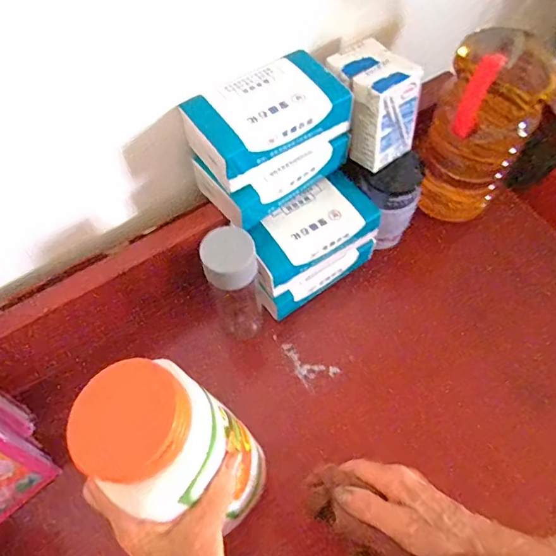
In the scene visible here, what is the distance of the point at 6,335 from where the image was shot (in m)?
0.501

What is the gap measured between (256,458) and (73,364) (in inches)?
10.05

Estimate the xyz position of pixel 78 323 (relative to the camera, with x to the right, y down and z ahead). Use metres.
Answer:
(-0.227, 0.052, 0.541)

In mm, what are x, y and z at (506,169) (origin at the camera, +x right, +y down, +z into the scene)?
(296, -140, 616)

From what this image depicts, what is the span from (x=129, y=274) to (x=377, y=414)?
52.3 centimetres

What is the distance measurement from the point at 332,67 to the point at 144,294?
0.332 meters

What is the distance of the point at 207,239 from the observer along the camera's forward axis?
45.5cm

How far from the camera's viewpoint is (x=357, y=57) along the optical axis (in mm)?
519

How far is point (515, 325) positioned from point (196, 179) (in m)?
0.557

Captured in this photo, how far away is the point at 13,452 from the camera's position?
481 mm

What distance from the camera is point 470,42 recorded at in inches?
21.40

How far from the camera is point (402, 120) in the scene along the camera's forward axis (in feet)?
1.725

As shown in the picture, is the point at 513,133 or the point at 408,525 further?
the point at 513,133

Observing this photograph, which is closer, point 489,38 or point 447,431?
point 489,38

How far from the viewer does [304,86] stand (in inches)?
18.94

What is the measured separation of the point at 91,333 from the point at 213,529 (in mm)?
298

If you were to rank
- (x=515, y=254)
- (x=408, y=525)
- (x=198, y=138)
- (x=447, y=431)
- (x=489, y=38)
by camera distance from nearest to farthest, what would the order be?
(x=408, y=525) < (x=198, y=138) < (x=489, y=38) < (x=515, y=254) < (x=447, y=431)

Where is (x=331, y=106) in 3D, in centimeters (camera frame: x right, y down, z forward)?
(5.4, -17.3, 47.9)

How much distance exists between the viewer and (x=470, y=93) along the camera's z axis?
1.695 feet

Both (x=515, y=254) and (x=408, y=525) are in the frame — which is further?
(x=515, y=254)

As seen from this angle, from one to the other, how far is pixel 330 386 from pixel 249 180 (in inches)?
10.51

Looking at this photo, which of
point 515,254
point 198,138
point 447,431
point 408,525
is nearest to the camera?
point 408,525

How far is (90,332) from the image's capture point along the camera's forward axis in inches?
21.61
